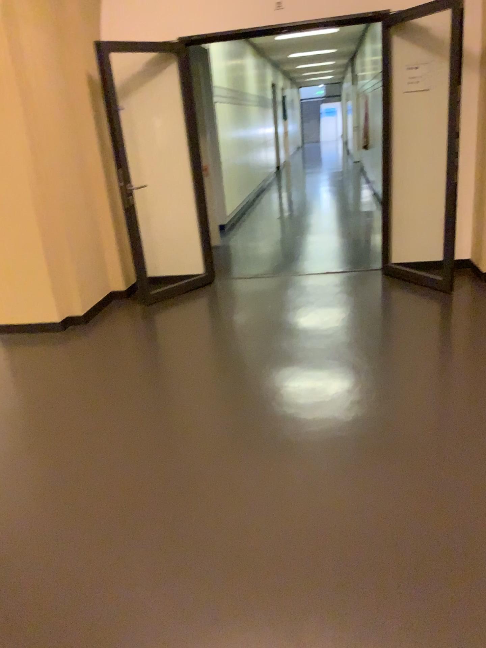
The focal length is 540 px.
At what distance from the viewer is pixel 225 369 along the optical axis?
3.50 m

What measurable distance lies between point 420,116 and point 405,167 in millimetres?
425

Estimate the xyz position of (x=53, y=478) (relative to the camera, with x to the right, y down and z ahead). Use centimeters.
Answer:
(-89, 76, 255)

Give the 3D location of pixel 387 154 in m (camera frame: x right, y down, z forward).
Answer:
(1.29, -1.44, 4.81)

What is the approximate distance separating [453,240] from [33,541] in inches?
143

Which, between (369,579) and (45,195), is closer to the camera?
(369,579)

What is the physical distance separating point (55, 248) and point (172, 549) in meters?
2.94

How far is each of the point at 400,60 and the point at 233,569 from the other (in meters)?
4.25

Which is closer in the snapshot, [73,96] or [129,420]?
[129,420]

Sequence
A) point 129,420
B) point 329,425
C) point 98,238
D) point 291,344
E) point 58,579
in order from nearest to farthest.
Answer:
point 58,579 → point 329,425 → point 129,420 → point 291,344 → point 98,238

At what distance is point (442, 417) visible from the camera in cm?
271

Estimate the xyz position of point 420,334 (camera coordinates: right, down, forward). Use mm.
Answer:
(1222, 118, 3709)

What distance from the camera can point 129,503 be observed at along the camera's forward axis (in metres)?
2.32

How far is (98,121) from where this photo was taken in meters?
4.69

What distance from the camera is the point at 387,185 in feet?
16.0

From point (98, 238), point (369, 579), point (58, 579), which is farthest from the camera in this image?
point (98, 238)

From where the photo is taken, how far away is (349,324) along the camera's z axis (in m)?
4.02

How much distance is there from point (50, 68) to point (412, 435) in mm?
3738

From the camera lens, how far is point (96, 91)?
468 cm

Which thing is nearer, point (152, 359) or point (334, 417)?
point (334, 417)

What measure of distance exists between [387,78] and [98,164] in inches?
102

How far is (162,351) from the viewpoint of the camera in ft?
12.7

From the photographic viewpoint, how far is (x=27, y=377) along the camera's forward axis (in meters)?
3.69
